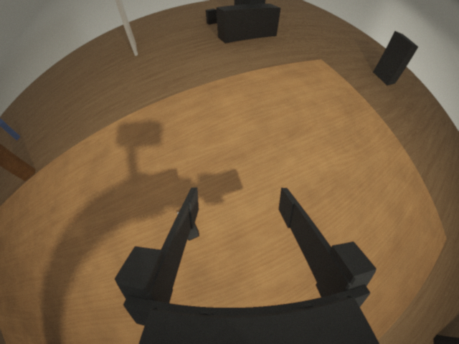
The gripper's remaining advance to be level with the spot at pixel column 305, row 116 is 6.0 inches.
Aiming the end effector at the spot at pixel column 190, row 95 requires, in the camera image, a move up.
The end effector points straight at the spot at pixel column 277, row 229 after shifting 1.9 inches right and 2.3 inches down.
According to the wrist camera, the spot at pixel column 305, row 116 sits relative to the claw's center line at 3.0 inches up.
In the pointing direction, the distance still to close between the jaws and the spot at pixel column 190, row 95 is 7.4 inches.
